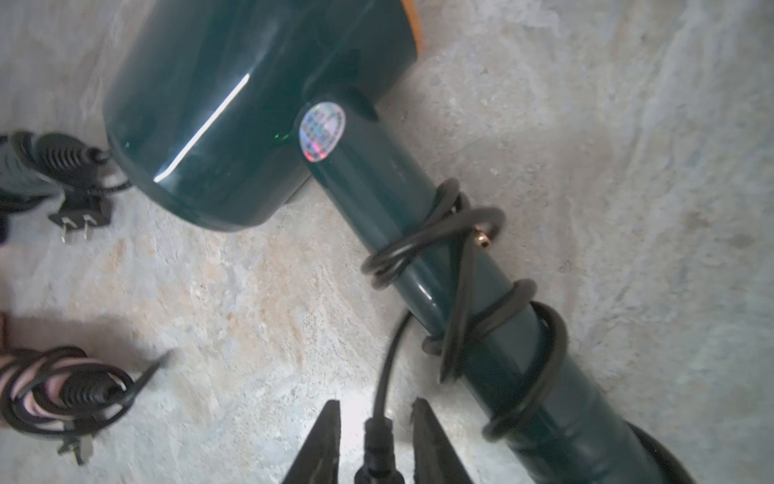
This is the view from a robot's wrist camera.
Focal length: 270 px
How far should the end effector advance along its axis to be level with the dark teal hair dryer? No need to be exact. Tell me briefly.
Answer: 4 cm in the pointing direction.
Is the dark teal hair dryer leftward or rightward of the gripper? Tell me briefly.
Answer: I'm going with left.
In the gripper's own coordinates, how far up or down is the dark teal hair dryer from its approach axis? No need to be exact. Tell me briefly.
Answer: Moving 9 cm up aligns it.
